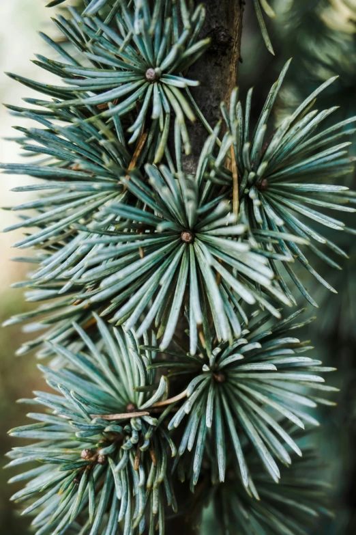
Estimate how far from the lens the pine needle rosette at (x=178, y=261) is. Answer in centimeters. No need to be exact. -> Approximately 12 centimeters
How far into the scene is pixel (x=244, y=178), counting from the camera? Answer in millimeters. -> Approximately 130 millimeters
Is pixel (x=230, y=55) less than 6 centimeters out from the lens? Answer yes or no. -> No
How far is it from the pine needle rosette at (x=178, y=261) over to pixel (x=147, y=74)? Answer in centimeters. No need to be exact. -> Approximately 4 centimeters
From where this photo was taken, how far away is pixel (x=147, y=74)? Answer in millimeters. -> Approximately 127 millimeters
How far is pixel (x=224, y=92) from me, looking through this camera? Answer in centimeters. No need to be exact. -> Approximately 14 centimeters
